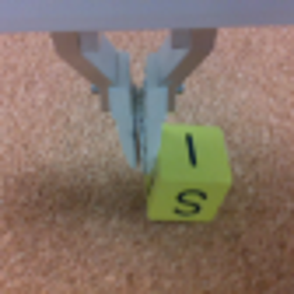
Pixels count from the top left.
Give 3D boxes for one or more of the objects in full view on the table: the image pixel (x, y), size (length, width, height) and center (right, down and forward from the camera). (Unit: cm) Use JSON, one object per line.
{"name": "yellow-green letter cube", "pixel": [190, 180], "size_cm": [3.5, 3.1, 4.3], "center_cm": [1.8, 1.6, 18.5]}

